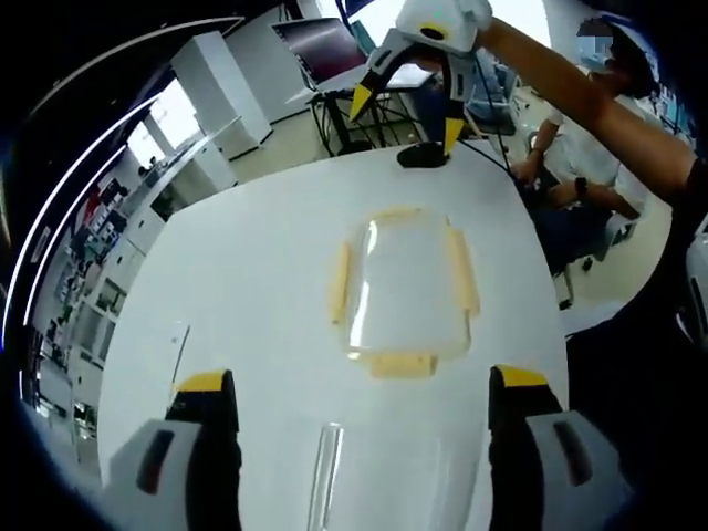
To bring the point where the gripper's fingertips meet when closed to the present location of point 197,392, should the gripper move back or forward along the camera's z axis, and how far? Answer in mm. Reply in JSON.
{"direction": "back", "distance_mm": 56}

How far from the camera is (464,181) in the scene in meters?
0.348

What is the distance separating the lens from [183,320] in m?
0.361

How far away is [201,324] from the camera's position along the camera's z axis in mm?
337

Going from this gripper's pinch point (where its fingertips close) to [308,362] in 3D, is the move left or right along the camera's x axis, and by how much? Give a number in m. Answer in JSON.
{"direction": "left", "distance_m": 0.058}

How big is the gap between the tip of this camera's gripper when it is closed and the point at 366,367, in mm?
121

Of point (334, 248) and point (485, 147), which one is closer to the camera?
point (334, 248)

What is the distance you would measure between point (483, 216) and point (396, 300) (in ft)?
0.585

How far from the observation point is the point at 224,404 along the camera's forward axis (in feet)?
0.229

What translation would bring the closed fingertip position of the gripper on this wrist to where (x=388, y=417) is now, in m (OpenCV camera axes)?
(0.031, 0.100, 0.068)

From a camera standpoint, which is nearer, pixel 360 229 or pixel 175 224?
pixel 360 229

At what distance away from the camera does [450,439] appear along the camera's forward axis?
0.160 metres

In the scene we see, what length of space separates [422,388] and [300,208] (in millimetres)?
372

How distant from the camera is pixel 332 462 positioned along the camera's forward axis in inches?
6.84

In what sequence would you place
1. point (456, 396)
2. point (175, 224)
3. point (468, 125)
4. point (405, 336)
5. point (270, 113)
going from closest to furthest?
point (456, 396), point (405, 336), point (175, 224), point (468, 125), point (270, 113)

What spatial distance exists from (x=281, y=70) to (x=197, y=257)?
460.1cm

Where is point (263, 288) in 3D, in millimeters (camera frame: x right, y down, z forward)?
(-149, 37, 340)

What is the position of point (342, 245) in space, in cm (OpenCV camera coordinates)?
(-2.5, -2.8, 33.9)

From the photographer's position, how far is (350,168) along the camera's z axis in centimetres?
46.8

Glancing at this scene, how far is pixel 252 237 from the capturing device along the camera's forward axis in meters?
0.431

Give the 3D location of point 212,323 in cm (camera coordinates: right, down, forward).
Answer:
(-24.9, 10.1, 33.0)

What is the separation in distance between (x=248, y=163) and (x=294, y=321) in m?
3.562

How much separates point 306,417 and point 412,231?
27.1 centimetres

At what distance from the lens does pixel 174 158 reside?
3174 mm

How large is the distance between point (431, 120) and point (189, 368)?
1.832m

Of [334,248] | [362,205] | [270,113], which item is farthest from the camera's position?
[270,113]

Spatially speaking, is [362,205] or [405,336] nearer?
[405,336]
